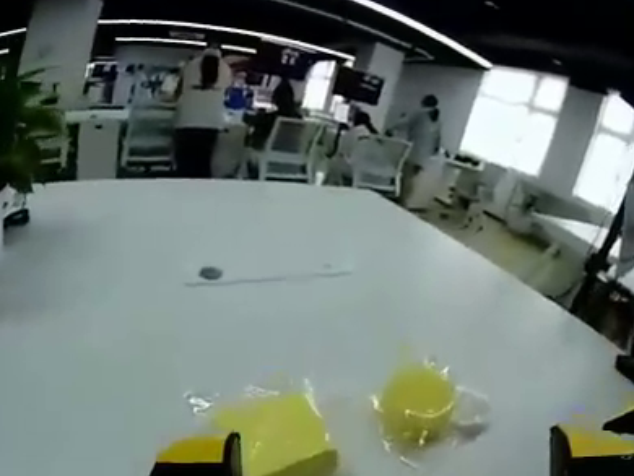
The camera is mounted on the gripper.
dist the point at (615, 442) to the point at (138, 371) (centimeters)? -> Approx. 39.2 centimeters
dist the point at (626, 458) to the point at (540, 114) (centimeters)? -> Approx. 558.4 centimeters
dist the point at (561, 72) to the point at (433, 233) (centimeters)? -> Approx. 497.8 centimeters
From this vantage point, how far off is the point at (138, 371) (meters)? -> Approx. 0.319 meters
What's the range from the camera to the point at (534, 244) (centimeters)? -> Approx. 405.6 centimeters
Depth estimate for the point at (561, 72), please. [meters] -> Approx. 3.786 meters
